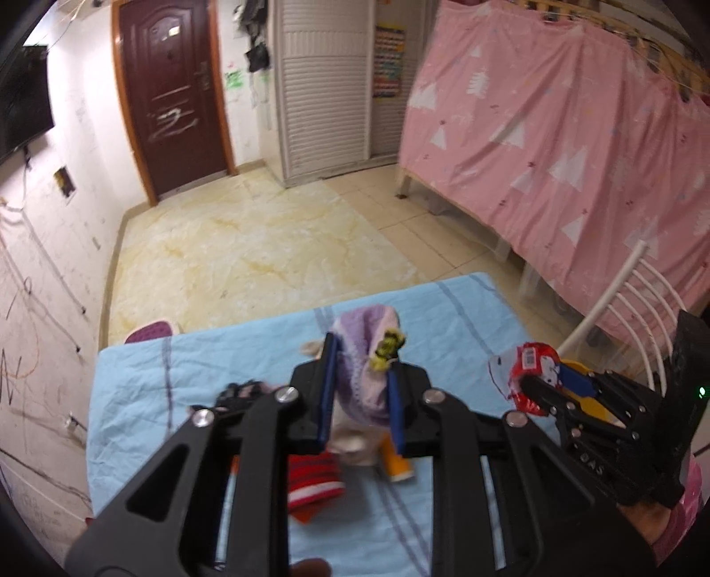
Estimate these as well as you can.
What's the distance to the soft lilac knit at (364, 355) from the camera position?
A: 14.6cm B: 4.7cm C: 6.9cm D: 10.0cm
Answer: D
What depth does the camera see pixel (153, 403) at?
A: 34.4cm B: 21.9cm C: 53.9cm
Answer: B
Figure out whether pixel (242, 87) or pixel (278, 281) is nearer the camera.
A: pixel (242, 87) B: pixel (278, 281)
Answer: B
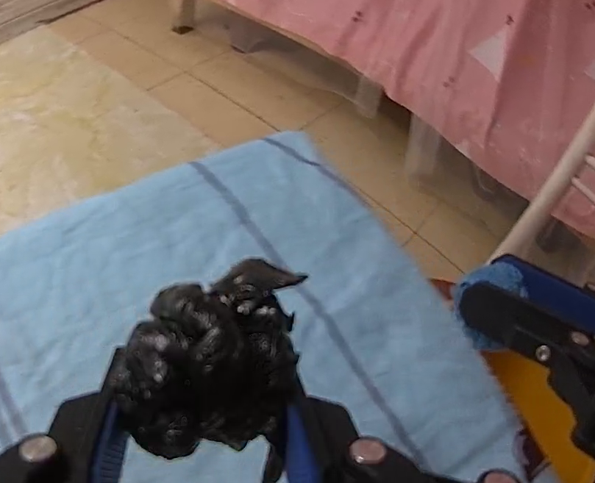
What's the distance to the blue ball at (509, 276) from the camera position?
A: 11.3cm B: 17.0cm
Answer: B
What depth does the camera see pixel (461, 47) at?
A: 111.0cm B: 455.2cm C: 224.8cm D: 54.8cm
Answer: A
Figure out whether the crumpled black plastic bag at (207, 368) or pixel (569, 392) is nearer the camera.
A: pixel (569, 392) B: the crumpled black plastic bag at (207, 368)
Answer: B
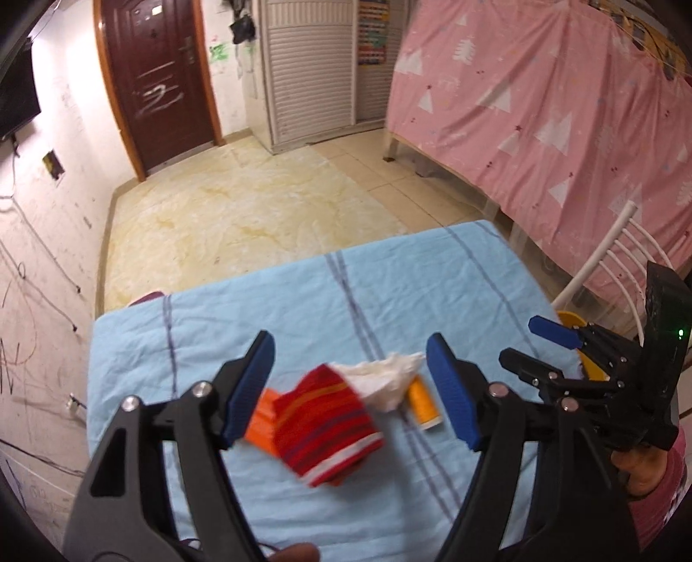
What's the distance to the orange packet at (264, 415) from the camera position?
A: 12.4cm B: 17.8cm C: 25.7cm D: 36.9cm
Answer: B
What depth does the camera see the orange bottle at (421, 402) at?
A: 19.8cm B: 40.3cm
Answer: A
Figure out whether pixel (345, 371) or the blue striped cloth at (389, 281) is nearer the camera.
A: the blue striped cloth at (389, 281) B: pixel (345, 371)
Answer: B
